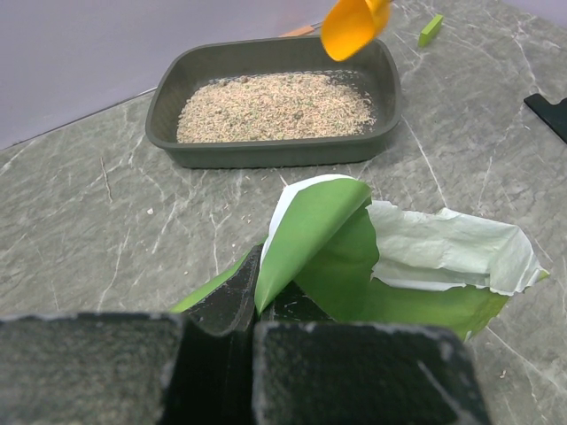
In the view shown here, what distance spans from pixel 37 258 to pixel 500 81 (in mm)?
729

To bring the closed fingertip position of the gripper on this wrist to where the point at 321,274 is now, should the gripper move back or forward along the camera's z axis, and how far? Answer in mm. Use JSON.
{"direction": "back", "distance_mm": 19}

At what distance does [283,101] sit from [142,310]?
1.221ft

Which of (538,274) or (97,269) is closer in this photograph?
(538,274)

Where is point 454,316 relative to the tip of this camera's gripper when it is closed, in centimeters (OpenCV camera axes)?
(9.2, 3.3, 2.3)

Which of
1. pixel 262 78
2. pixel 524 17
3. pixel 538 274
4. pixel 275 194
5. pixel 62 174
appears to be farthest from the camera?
pixel 524 17

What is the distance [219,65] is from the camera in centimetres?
61.1

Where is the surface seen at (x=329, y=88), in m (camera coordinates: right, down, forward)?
(0.078, -0.211, 0.575)

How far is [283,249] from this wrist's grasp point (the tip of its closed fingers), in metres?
0.051

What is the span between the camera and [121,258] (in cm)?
43.3

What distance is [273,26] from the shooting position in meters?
0.715

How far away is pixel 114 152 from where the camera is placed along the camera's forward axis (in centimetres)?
55.2

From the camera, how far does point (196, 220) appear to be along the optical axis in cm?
45.5

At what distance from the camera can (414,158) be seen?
18.75 inches

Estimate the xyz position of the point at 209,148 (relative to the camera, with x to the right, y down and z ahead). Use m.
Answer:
(-0.094, -0.085, 0.446)

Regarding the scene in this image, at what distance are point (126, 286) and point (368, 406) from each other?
1.416ft

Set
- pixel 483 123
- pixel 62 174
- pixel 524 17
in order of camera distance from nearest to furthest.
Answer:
1. pixel 483 123
2. pixel 62 174
3. pixel 524 17

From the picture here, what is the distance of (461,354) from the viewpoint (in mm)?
32

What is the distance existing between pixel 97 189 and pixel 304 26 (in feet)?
1.777

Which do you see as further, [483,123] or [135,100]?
[135,100]

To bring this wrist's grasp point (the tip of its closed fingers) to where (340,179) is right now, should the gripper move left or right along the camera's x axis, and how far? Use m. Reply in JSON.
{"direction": "right", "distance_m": 0.024}

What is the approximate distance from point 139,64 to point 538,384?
0.733m

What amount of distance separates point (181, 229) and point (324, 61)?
380 millimetres

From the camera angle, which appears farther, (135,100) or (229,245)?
(135,100)

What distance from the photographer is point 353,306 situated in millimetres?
153

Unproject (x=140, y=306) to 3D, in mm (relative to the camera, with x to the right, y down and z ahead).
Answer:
(-161, 105, 392)

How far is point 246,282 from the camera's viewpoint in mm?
102
